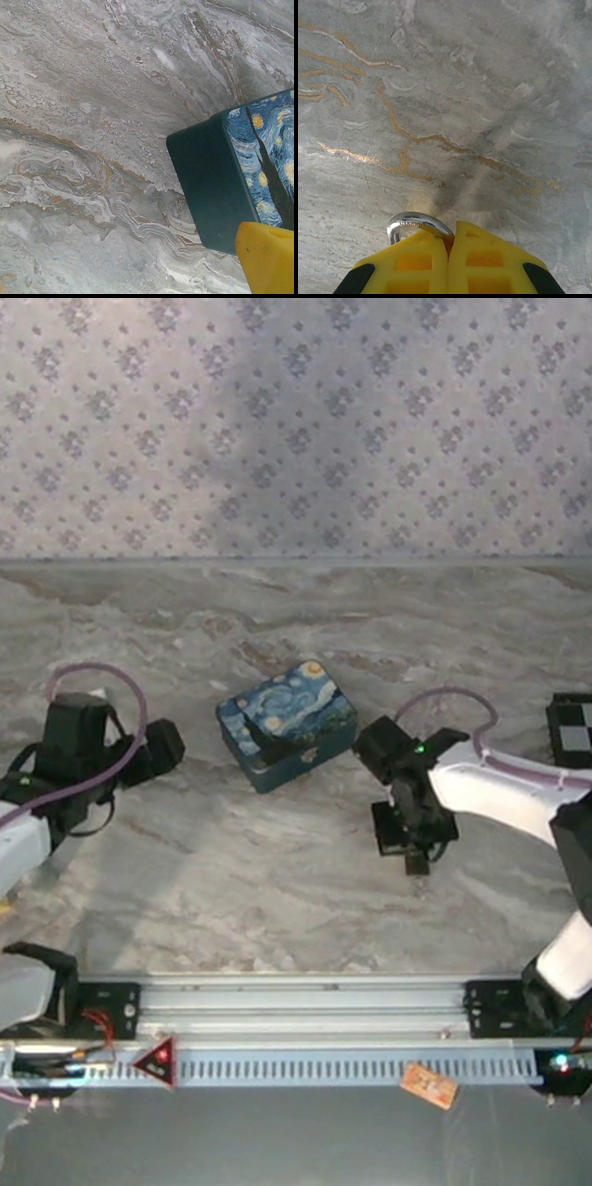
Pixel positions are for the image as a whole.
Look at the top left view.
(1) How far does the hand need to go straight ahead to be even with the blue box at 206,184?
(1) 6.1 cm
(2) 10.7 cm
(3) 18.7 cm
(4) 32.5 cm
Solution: (2) 10.7 cm
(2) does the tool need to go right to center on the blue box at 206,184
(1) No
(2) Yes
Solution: (2) Yes
